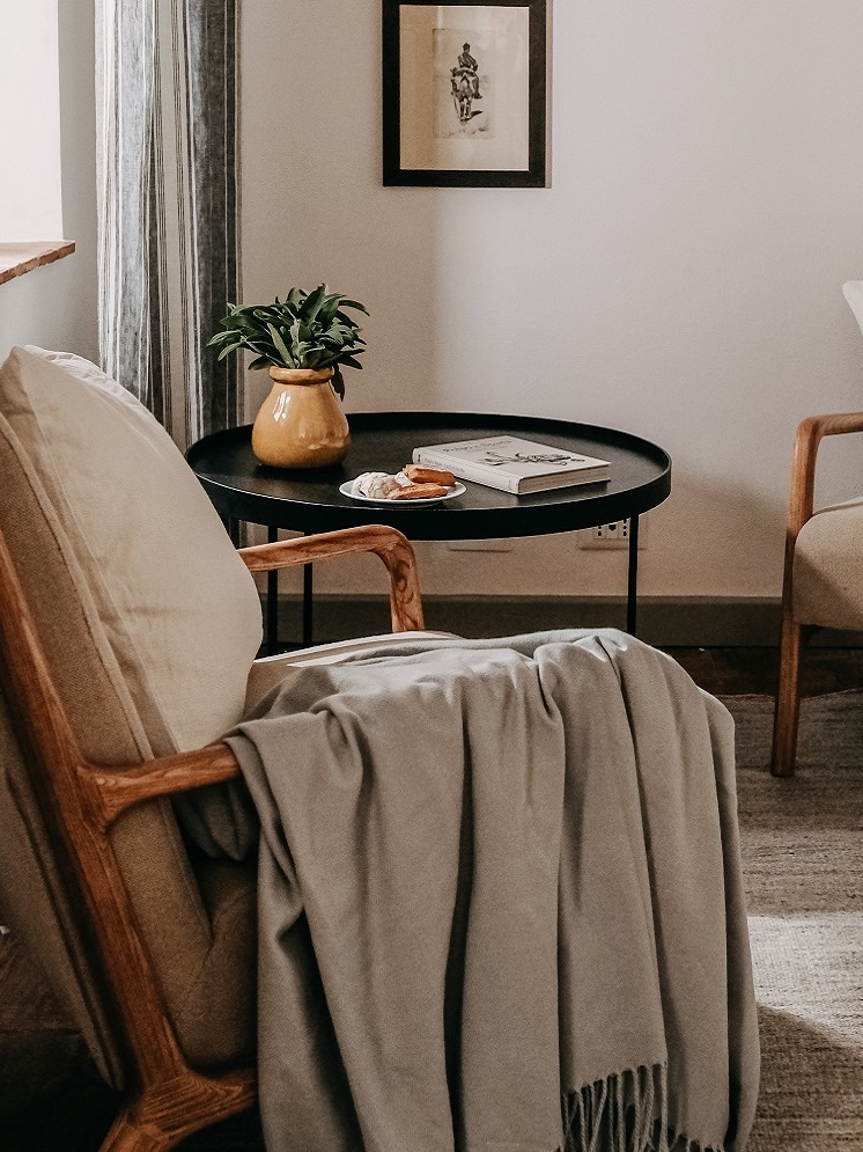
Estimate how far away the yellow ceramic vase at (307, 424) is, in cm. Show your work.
Edge pixels: (300, 368), (300, 468)
Physical size ≈ 15.3 cm
Size in pixels = 468 - 368 = 100 px
Focal length ≈ 1680 px
Depth = focal length · physical size / size in pixels = 1680 · 15.3 / 100 = 257.0 cm
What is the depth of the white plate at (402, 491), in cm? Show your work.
Edge pixels: (339, 488), (464, 491)
Physical size ≈ 17.9 cm
Size in pixels = √((464 - 339)² + (491 - 488)²) = 125 px
Depth = focal length · physical size / size in pixels = 1680 · 17.9 / 125 = 240.6 cm
